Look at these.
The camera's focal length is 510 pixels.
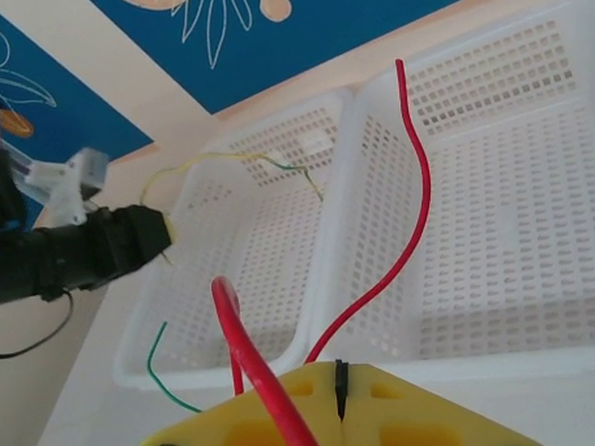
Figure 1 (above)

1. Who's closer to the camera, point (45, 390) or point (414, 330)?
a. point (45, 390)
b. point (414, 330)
b. point (414, 330)
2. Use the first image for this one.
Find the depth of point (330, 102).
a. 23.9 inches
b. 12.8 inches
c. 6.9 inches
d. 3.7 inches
a. 23.9 inches
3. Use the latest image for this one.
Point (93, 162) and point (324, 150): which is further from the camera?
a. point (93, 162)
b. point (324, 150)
b. point (324, 150)
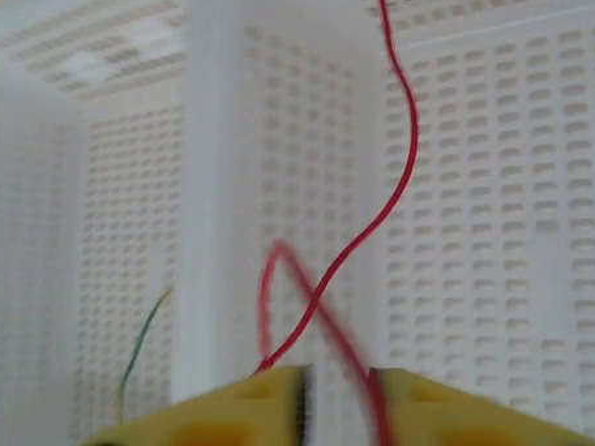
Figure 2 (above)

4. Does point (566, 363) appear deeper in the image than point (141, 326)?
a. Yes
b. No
b. No
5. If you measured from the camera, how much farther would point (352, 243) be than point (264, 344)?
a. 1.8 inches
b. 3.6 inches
a. 1.8 inches
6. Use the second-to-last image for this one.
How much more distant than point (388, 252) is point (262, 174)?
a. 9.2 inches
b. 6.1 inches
a. 9.2 inches
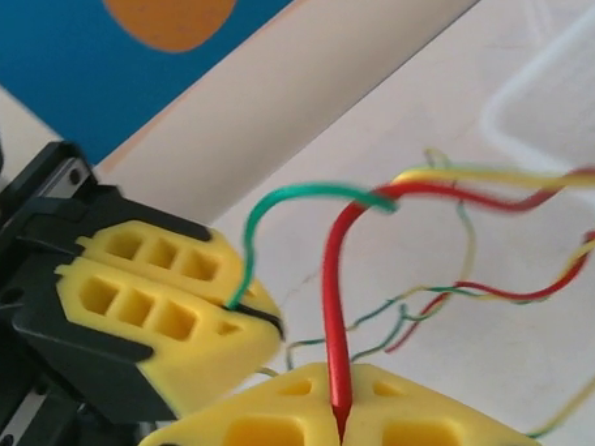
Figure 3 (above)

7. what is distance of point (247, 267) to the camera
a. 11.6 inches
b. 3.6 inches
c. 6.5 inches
c. 6.5 inches
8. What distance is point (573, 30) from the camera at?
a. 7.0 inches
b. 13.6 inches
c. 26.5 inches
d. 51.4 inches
b. 13.6 inches
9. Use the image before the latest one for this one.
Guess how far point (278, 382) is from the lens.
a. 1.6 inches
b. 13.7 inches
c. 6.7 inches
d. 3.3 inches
d. 3.3 inches
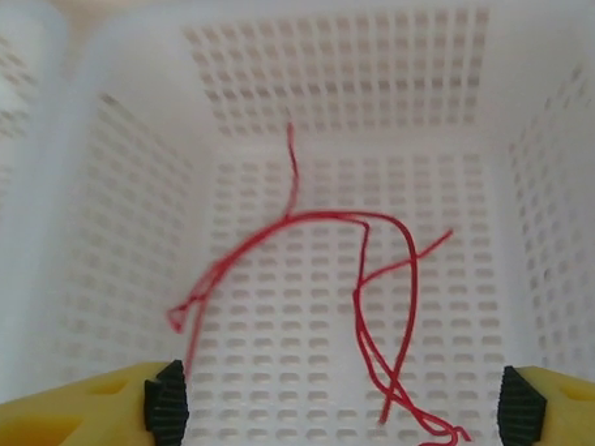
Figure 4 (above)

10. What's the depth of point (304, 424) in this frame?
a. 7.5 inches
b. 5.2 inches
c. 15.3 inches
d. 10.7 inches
d. 10.7 inches
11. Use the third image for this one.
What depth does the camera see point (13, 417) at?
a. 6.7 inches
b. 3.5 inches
a. 6.7 inches
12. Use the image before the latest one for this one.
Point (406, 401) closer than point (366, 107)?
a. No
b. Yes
b. Yes
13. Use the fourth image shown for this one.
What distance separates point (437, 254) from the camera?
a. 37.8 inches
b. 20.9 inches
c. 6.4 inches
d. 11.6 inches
d. 11.6 inches
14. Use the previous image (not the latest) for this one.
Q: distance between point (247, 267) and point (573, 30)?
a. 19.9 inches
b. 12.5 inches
b. 12.5 inches
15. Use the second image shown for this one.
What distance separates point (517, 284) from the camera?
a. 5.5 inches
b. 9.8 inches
b. 9.8 inches
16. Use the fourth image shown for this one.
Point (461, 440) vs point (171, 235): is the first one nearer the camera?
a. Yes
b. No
a. Yes
